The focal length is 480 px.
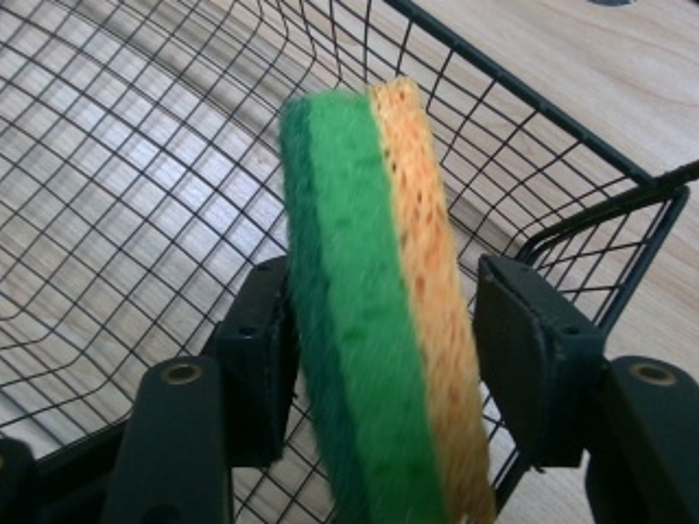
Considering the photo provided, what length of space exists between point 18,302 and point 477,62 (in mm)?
170

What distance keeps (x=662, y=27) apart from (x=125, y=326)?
25.1cm

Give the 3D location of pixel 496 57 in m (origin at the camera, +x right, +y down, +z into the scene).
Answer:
(0.061, -0.085, 0.196)

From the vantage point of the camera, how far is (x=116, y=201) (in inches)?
6.93

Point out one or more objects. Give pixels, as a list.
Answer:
- two-layer sponge (383, 317)

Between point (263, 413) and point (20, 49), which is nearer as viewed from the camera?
point (263, 413)

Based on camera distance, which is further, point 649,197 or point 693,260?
point 693,260

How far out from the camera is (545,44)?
199mm

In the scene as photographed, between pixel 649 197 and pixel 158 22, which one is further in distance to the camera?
pixel 158 22

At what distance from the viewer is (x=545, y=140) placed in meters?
0.190

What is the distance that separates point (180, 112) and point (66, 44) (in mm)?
54

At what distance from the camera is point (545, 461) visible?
72 mm

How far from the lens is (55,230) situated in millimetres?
173

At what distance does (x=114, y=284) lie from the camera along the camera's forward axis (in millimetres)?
171

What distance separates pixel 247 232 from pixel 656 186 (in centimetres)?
12.8

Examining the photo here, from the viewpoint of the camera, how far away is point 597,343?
0.067m

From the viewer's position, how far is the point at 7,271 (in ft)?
0.553

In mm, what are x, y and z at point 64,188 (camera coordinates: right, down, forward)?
(-106, -27, 176)
